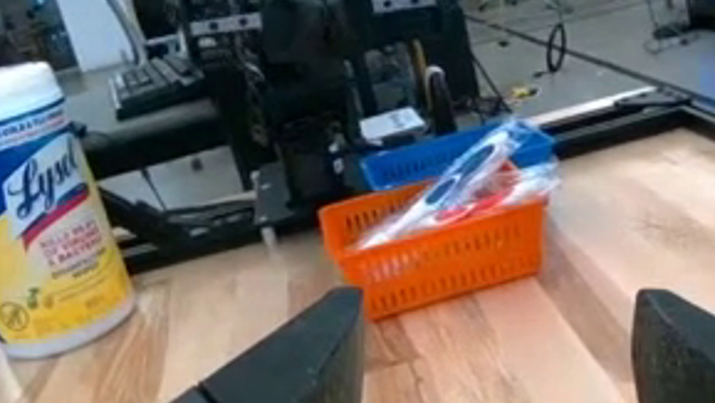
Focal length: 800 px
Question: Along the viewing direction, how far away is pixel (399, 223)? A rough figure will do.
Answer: 55cm.

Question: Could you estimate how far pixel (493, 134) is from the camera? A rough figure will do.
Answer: 62cm.

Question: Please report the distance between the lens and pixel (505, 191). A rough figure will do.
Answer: 54cm.

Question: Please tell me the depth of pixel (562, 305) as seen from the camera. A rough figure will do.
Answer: 50cm.

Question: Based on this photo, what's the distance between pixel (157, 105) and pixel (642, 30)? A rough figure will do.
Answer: 436cm.

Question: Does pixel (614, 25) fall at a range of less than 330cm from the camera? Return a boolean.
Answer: False

